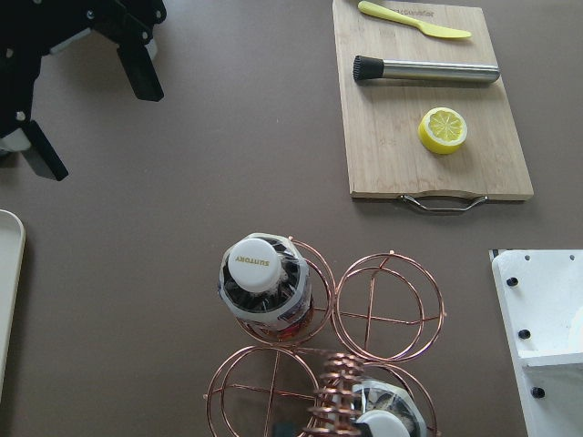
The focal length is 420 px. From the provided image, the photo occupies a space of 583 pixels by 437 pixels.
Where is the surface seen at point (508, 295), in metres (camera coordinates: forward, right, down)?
(0.491, 0.252, 0.086)

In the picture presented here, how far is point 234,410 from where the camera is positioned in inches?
16.71

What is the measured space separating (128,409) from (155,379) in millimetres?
36

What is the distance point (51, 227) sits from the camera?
1.558ft

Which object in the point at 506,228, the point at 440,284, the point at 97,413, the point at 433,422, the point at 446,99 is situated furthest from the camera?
the point at 446,99

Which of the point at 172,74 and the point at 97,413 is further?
the point at 172,74

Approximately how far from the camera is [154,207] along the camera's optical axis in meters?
0.497

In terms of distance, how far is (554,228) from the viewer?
547mm

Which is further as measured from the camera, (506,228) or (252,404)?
(506,228)

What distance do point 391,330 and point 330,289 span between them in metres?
0.081

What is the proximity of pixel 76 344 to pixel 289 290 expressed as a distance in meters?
0.261

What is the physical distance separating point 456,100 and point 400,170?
0.155 m

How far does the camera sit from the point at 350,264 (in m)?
0.497

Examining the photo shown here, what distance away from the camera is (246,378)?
43.7 cm

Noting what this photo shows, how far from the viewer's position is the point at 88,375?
0.422 metres

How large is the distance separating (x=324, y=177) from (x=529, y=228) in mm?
271

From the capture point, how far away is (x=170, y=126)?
0.541 metres

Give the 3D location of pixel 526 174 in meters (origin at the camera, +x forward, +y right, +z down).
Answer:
(0.561, 0.310, -0.062)

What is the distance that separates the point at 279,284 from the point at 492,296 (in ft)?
1.043

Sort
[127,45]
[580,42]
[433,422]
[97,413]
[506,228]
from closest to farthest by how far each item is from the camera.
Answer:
[127,45] < [97,413] < [433,422] < [506,228] < [580,42]

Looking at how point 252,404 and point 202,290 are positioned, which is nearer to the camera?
point 252,404

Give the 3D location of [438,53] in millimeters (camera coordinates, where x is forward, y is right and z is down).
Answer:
(626, 217, -248)

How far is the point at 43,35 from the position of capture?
0.206m
